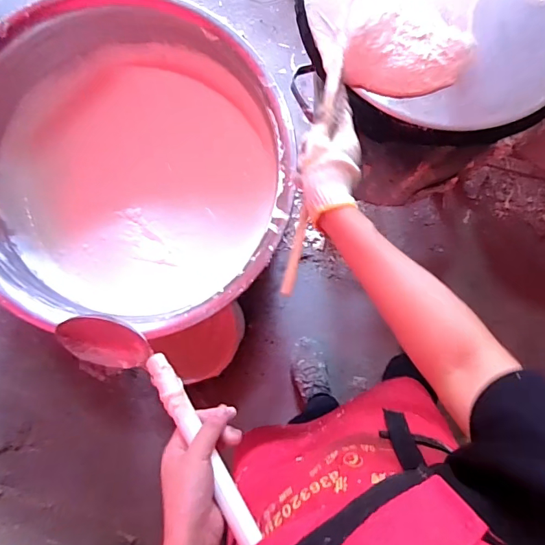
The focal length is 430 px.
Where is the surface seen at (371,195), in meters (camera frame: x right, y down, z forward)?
(0.223, -0.172, 0.947)

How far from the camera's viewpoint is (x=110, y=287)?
0.779 metres

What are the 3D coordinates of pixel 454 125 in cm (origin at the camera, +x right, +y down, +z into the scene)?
(22.8, -18.3, 51.8)

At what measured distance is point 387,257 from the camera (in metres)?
0.421

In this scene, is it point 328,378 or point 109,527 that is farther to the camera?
point 109,527

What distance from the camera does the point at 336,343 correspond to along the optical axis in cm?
134.1

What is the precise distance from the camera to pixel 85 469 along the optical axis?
1463 millimetres

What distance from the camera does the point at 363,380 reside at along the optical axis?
53.62 inches

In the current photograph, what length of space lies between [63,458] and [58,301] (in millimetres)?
964

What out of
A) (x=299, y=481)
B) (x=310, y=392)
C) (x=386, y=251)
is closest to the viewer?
(x=386, y=251)

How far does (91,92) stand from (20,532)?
54.08 inches

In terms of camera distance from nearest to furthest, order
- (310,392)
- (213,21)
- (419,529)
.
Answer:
(419,529)
(213,21)
(310,392)

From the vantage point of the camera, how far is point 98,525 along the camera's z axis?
4.803 ft

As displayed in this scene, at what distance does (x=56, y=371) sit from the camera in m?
1.445

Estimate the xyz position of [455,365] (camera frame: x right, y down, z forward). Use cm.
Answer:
(15.9, 8.0, 36.1)

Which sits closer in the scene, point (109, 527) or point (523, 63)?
point (523, 63)

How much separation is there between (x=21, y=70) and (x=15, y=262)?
310 mm

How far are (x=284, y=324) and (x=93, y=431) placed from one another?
70.9 cm

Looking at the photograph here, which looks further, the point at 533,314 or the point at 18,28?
the point at 533,314

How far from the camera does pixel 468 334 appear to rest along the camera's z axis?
1.196 feet

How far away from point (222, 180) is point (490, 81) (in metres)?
0.466

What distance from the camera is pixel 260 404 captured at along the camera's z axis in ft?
4.349

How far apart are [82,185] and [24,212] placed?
0.106 meters
